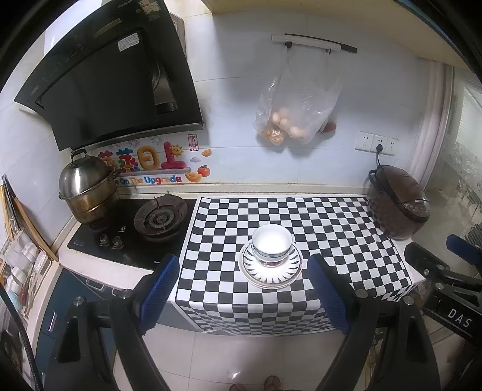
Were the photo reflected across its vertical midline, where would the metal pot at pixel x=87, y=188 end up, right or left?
Right.
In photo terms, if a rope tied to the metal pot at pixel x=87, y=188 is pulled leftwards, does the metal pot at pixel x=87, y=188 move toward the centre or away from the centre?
Away from the centre.
